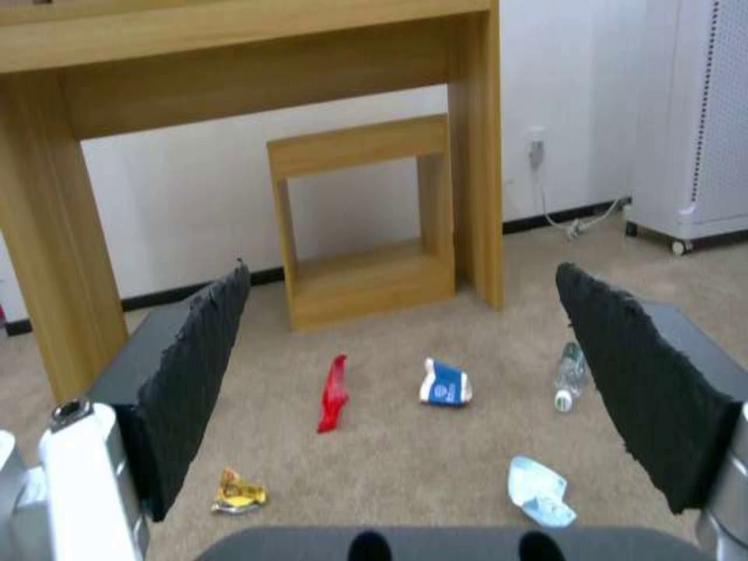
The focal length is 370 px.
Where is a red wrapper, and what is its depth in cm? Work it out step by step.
Position in the image: (334, 391)
Opposite edges: (330, 430), (341, 353)
Size in pixels = sqrt((341 - 330)**2 + (430 - 353)**2) = 78 px
Physical size ~ 19.7 cm
Distance from the camera = focal length * physical size / size in pixels = 370 * 19.7 / 78 = 93.4 cm
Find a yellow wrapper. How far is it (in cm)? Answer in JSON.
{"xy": [238, 492], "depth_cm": 70.1}
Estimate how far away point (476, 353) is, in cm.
101.3
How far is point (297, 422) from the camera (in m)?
0.876
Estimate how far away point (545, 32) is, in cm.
165.4
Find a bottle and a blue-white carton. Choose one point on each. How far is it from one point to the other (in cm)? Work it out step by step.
Bottle: at (569, 375), depth ~ 82.6 cm
Blue-white carton: at (445, 382), depth ~ 85.8 cm
Difference across the image ~ 27.4 cm
Depth difference = 85.8 - 82.6 = 3.2 cm
Total distance = sqrt(difference across the image**2 + depth difference**2) = sqrt(27.4**2 + 3.2**2) = 27.6 cm
